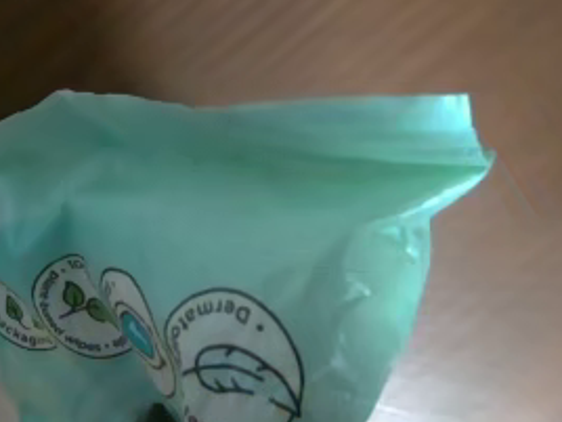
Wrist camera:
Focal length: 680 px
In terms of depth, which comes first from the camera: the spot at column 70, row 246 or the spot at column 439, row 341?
the spot at column 70, row 246

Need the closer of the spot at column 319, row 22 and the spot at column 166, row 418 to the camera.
the spot at column 166, row 418

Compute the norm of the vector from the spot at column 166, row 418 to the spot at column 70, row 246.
2.8 cm

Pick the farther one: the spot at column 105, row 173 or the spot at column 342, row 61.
the spot at column 342, row 61

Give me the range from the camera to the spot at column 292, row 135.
9.1 cm

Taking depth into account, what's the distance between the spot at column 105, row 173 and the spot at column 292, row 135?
2.6 cm

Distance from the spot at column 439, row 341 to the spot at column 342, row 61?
6.5 cm

